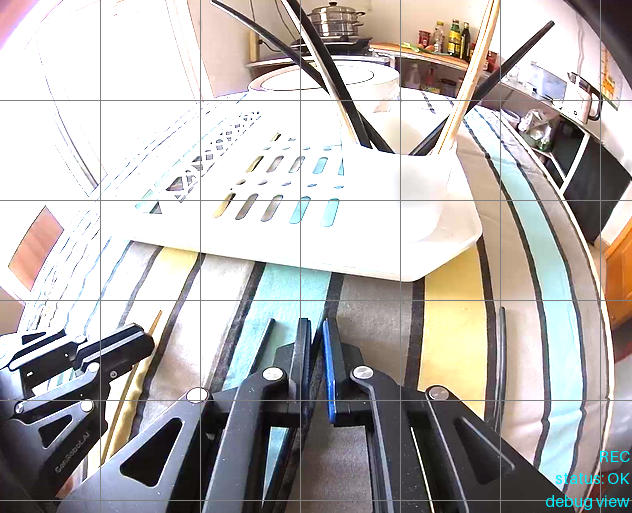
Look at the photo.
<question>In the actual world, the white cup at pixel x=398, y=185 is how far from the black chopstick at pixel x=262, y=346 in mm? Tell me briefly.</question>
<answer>Just about 111 mm.</answer>
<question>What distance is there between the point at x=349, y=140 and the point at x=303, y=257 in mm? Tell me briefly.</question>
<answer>Roughly 72 mm.</answer>
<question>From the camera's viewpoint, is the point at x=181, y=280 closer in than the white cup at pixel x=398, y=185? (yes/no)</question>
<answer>no</answer>
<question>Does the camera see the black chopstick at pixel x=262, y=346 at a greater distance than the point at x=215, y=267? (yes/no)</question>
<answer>no</answer>
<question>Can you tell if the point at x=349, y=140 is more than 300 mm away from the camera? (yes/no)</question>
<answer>no</answer>
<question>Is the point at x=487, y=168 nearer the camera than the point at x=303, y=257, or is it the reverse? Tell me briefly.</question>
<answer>The nearer one is the point at x=303, y=257.</answer>
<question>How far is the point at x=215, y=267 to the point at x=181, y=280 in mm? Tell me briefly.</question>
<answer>Close to 29 mm.</answer>
